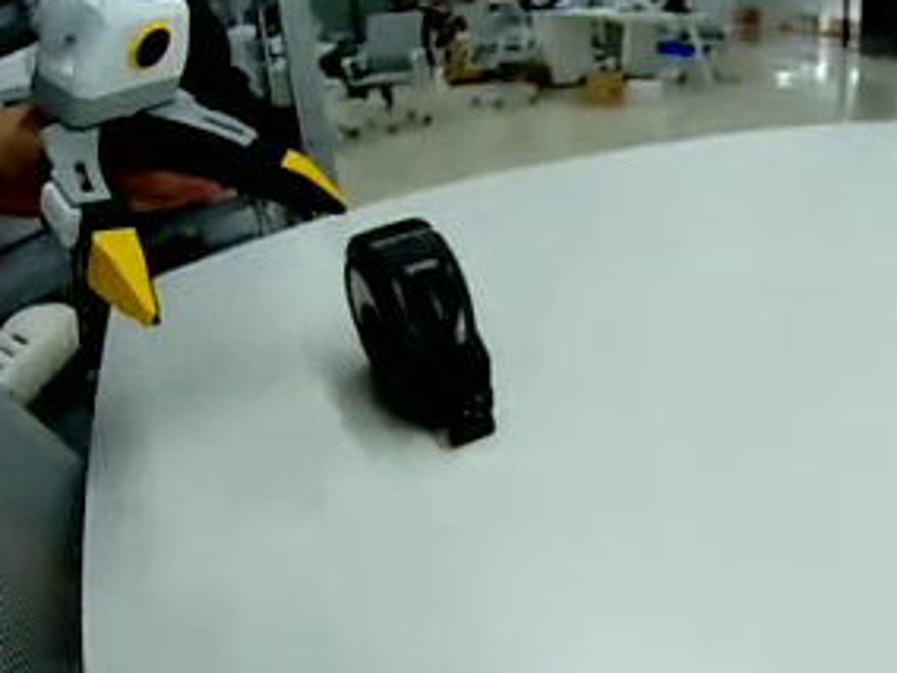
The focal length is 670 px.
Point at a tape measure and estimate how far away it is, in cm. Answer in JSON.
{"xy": [402, 276], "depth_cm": 28.6}
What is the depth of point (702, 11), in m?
4.577
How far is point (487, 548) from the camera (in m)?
0.249
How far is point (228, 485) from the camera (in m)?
0.287
